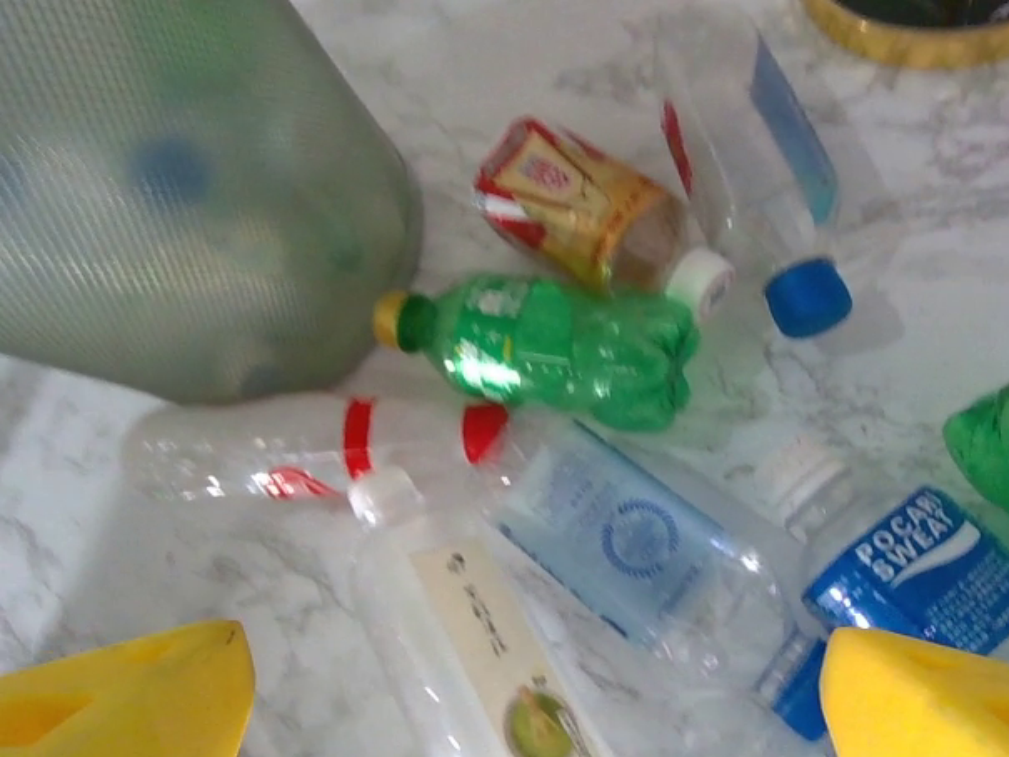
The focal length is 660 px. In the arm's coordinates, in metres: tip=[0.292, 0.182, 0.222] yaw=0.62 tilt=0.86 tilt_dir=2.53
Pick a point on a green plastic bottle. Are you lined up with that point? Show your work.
Green plastic bottle: at (1006, 442)
Where the gripper would land if it went straight down: (698, 657)
Error right in the picture: about 0.106 m
Error up in the picture: about 0.068 m
Picture right, in the arm's axes = (cos(yaw), sin(yaw)) = (cos(0.62), sin(0.62)) = (0.814, 0.581)
Picture up, in the arm's axes = (-sin(yaw), cos(yaw)) = (-0.581, 0.814)
Move = error right * picture right + error up * picture up = 0.106 * (0.814, 0.581) + 0.068 * (-0.581, 0.814) = (0.047, 0.117) m
Goal = tip + move = (0.292, 0.182) + (0.047, 0.117) = (0.339, 0.299) m
Length of the move = sqrt(0.047^2 + 0.117^2) = 0.126 m
Lined up (within 0.02 m)? 0.126 >= 0.02, so no
